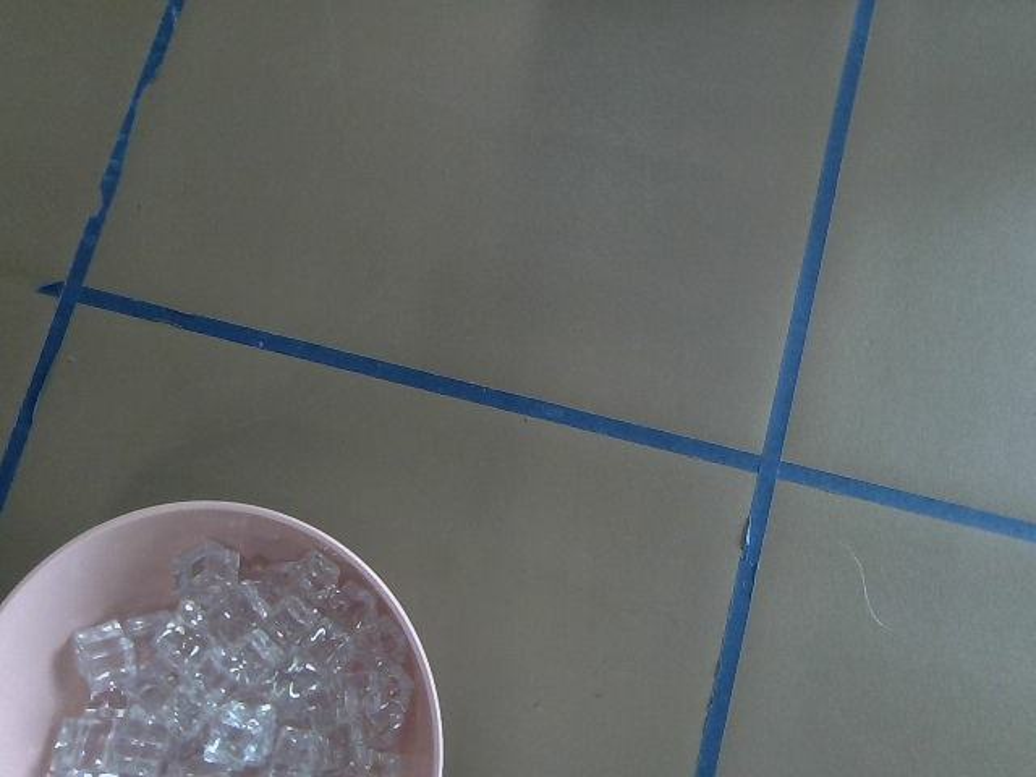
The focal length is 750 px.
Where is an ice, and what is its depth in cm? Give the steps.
Location: (106, 656)
Edges: (96, 627), (116, 687)
Size in the image = √((116 − 96)² + (687 − 627)²) = 63 px
Real size ≈ 3.0 cm
Depth = focal length × real size ÷ size in the image = 750 × 3.0 ÷ 63 = 35.7 cm
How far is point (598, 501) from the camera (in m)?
0.406
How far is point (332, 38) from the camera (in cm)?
44.5
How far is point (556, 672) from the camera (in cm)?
39.2
